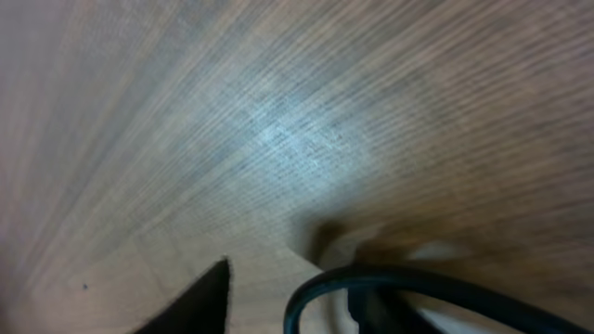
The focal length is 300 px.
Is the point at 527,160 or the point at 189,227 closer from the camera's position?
the point at 527,160

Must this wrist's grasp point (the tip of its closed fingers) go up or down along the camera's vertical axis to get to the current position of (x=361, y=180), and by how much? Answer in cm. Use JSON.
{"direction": "up", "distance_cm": 3.1}

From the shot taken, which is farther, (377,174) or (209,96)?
(209,96)

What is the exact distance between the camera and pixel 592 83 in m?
0.06

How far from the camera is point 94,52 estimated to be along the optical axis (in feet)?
0.48

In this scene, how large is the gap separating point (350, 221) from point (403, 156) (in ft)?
0.09

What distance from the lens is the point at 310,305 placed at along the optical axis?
11.2 cm

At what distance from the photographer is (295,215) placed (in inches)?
4.14

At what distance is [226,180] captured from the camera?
11.9 cm

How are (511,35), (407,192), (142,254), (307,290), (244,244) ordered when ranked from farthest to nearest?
(142,254) → (244,244) → (307,290) → (407,192) → (511,35)

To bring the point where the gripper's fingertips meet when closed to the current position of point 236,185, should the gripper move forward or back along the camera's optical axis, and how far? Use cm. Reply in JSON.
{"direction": "forward", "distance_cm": 2.2}

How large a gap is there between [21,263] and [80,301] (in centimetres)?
14.5

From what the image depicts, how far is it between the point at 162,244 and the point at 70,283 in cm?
17.6

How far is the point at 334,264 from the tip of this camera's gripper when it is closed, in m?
0.02

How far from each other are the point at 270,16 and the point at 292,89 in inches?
0.89

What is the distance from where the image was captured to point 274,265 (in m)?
0.12

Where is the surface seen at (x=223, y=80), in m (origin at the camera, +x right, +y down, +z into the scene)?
(-0.025, -0.031, 0.107)

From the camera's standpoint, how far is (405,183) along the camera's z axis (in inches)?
3.22

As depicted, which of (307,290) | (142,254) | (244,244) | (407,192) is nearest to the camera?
(407,192)

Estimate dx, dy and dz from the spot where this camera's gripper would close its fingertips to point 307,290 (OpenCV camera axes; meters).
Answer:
(0.005, 0.008, 0.009)

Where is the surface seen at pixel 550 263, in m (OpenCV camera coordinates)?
(0.059, 0.022, 0.068)

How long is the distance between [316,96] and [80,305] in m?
0.30

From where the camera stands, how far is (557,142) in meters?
0.06

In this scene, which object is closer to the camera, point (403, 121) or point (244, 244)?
point (403, 121)

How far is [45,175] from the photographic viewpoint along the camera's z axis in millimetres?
226

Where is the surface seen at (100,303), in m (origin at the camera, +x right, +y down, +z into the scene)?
(-0.152, 0.108, 0.234)
